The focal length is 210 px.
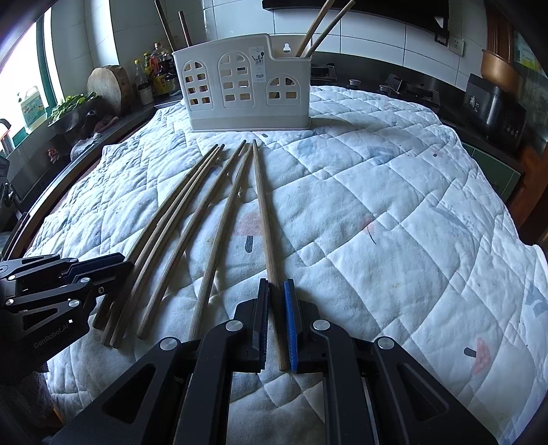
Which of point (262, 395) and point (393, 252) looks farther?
point (393, 252)

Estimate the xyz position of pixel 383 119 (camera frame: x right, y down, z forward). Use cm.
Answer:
(20.1, -20.8, 30.7)

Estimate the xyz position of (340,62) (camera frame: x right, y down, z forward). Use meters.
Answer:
(0.328, -0.836, 0.742)

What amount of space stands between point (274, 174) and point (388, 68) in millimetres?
1047

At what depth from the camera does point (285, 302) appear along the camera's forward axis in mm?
104

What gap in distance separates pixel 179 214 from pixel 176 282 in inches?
2.61

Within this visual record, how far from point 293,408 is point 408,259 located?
0.412 ft

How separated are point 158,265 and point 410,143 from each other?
13.86 inches

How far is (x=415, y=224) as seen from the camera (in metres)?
0.15

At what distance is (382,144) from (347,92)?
0.30 m

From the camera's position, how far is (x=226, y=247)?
0.488ft

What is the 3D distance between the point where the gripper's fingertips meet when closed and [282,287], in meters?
0.005

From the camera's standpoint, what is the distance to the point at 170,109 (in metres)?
0.42

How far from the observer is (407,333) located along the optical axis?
0.10 m

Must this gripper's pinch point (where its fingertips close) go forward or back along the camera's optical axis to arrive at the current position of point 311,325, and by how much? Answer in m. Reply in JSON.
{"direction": "back", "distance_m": 0.052}

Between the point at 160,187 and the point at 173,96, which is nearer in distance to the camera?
the point at 160,187

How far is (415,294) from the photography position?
0.12 m

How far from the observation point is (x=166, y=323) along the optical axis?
11.3cm

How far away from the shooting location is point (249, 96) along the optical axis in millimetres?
240

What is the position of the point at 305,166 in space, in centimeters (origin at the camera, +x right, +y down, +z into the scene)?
(3.4, -7.0, 21.1)

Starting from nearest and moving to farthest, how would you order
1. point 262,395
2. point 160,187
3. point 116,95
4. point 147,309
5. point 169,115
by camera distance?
point 262,395 → point 147,309 → point 160,187 → point 169,115 → point 116,95

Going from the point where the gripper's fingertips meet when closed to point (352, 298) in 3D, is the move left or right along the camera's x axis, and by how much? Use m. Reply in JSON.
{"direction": "right", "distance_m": 0.048}

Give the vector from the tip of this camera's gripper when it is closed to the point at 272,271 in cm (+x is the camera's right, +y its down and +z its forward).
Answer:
(-0.2, -1.2, 0.4)

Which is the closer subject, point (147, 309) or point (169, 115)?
point (147, 309)

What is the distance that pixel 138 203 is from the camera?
0.19 meters

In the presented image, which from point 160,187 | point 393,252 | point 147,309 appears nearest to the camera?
point 147,309
